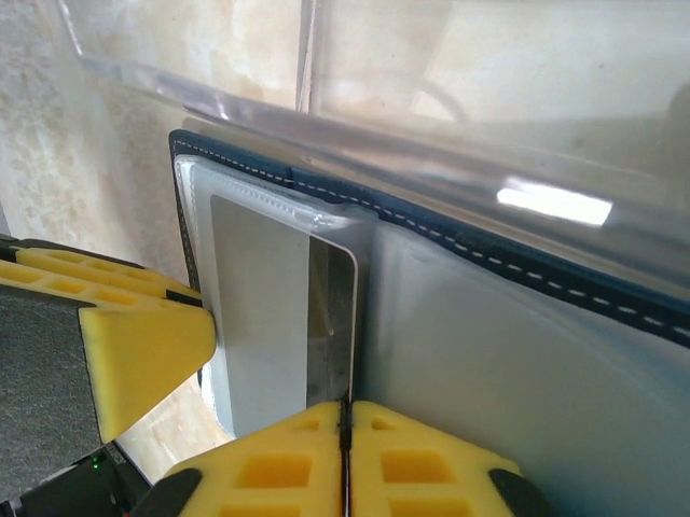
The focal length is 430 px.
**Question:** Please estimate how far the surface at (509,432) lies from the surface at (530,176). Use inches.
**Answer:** 1.6 inches

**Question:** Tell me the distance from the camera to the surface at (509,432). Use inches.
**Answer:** 2.7 inches

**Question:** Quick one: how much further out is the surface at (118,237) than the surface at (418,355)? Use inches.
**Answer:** 5.2 inches

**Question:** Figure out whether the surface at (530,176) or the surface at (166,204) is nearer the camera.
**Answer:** the surface at (530,176)

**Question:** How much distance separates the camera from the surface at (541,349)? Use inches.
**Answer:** 2.4 inches

